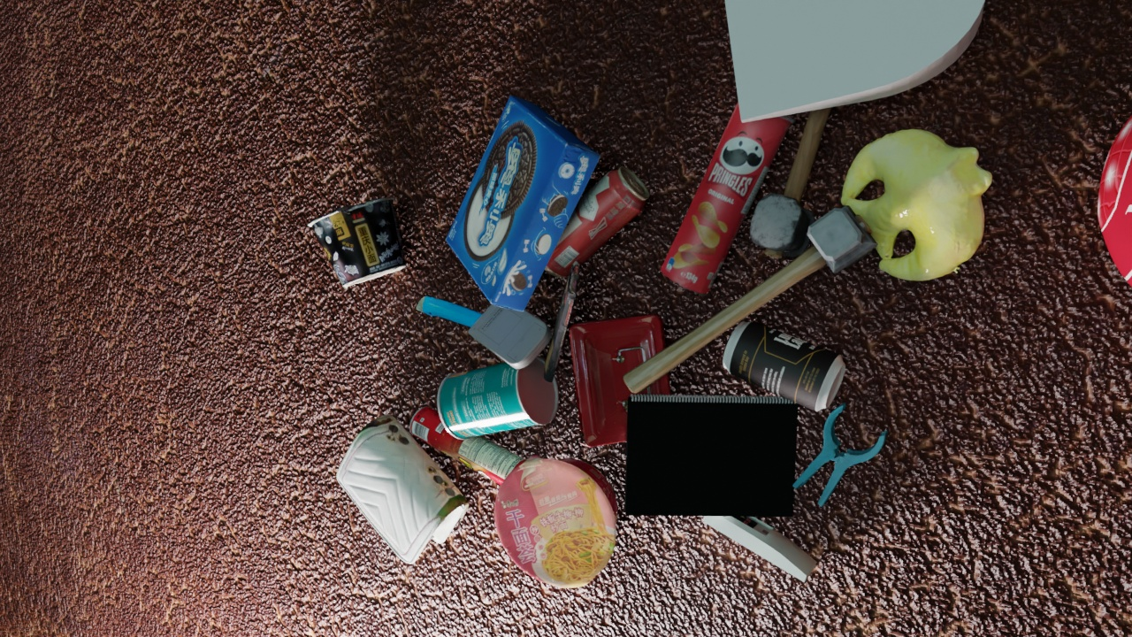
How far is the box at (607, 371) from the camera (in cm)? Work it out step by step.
Opposite edges: (615, 318), (614, 444)
True size across the line of sight ≈ 16.5 cm
Size in the image = sqrt((615 - 614)^2 + (444 - 318)^2) = 126 px
Focal length ≈ 810 px
Depth = focal length * true size / size in the image = 810 * 16.5 / 126 = 106.1 cm
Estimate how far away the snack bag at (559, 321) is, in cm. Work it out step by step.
Opposite edges: (577, 263), (546, 380)
True size across the line of sight ≈ 16.4 cm
Size in the image = sqrt((577 - 546)^2 + (380 - 263)^2) = 121 px
Depth = focal length * true size / size in the image = 810 * 16.4 / 121 = 109.8 cm
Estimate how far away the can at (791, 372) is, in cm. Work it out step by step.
Opposite edges: (727, 341), (839, 387)
True size across the line of sight ≈ 14.4 cm
Size in the image = sqrt((839 - 727)^2 + (387 - 341)^2) = 121 px
Depth = focal length * true size / size in the image = 810 * 14.4 / 121 = 96.4 cm
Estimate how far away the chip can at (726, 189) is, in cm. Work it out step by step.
Opposite edges: (762, 119), (681, 286)
True size across the line of sight ≈ 22.6 cm
Size in the image = sqrt((762 - 681)^2 + (286 - 119)^2) = 186 px
Depth = focal length * true size / size in the image = 810 * 22.6 / 186 = 98.4 cm
